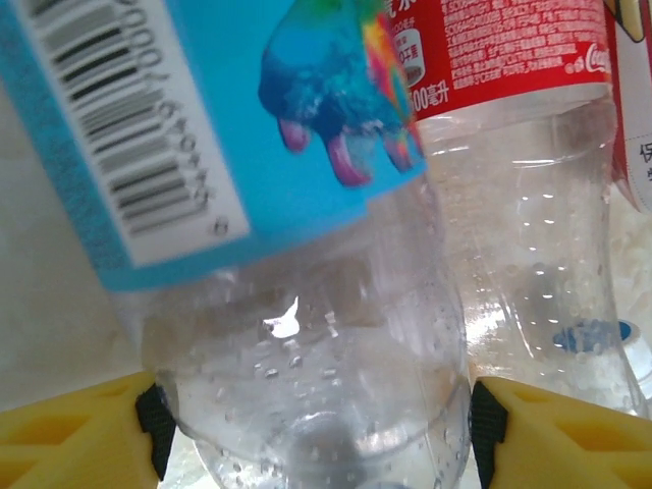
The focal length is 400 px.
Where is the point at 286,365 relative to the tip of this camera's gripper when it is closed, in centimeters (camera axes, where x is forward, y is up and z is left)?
(-2.4, 1.4, 0.6)

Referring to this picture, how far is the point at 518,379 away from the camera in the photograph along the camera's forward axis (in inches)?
6.57

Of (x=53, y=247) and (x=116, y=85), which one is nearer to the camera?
(x=116, y=85)

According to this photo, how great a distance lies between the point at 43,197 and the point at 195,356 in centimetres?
6.8

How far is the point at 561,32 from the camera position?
0.288 feet

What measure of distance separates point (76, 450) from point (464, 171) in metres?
0.145

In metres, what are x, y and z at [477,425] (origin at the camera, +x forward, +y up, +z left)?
(0.090, -0.040, -0.036)

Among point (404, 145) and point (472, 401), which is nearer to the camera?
point (404, 145)

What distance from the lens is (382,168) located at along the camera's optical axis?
62mm

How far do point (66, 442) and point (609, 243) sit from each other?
8.64 inches

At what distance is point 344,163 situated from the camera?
2.31 inches

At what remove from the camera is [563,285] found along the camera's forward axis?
0.577 feet

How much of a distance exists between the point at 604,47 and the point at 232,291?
10.4 centimetres

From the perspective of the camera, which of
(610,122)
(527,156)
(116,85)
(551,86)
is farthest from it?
(527,156)

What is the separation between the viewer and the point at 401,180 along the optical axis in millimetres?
65

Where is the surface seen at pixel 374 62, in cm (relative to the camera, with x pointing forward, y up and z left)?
(6.1, 2.9, -0.9)

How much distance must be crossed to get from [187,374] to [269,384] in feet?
0.049

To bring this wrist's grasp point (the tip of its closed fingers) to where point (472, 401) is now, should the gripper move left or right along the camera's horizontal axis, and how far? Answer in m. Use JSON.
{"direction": "right", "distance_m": 0.035}

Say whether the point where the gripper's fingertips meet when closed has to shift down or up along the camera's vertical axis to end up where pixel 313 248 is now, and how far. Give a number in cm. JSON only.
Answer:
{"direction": "up", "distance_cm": 3.4}

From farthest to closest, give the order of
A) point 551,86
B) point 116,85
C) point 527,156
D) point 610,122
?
point 527,156, point 610,122, point 551,86, point 116,85

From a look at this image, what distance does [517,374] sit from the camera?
0.166 metres

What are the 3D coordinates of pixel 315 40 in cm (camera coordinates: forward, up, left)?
(5.5, 2.9, 0.1)

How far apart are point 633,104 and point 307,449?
151mm

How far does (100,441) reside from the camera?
0.062m

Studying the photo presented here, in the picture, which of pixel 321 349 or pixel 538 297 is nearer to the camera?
pixel 321 349

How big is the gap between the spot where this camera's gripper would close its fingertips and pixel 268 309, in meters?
0.040

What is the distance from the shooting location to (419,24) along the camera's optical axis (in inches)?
3.71
